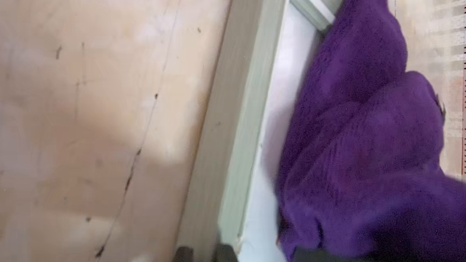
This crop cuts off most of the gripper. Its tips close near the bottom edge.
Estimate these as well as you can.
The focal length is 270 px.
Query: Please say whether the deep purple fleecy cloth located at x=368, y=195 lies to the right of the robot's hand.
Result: yes
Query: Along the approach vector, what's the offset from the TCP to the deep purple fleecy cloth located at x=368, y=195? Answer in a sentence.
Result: For the fingertips to be even with the deep purple fleecy cloth located at x=368, y=195, the arm must advance 0.8 in.
